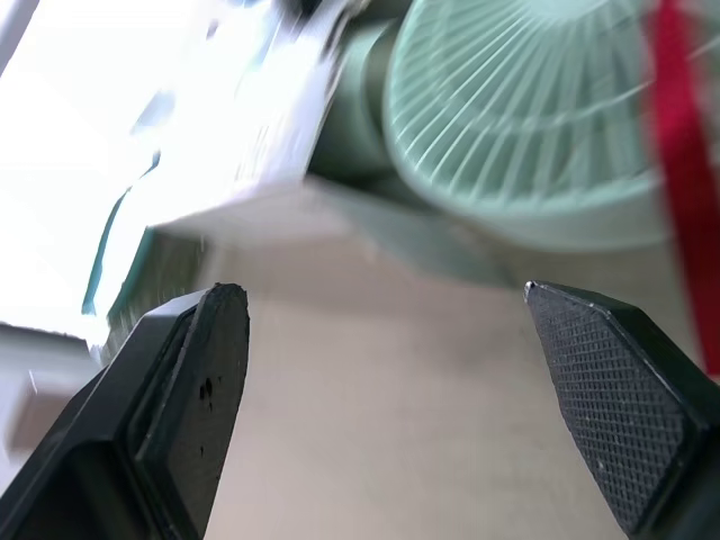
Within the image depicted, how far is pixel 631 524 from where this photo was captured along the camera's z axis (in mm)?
67

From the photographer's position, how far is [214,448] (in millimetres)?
72

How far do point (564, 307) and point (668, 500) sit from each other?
0.036m

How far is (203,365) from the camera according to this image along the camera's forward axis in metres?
0.067

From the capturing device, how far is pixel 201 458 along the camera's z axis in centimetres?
6.7

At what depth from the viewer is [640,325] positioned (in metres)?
0.071

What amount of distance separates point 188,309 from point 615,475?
0.249ft

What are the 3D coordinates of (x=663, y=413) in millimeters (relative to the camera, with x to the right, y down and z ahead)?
(42, 20, 61)

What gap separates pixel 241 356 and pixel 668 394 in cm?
7.6

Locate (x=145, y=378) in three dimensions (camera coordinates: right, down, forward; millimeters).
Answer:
(-29, 15, 60)

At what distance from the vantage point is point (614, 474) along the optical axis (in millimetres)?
72

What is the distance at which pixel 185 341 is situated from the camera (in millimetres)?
68

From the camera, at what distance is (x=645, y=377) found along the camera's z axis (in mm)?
64

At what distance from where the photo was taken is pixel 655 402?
2.45 inches

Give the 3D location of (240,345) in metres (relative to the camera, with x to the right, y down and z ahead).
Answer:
(-0.025, 0.016, 0.094)
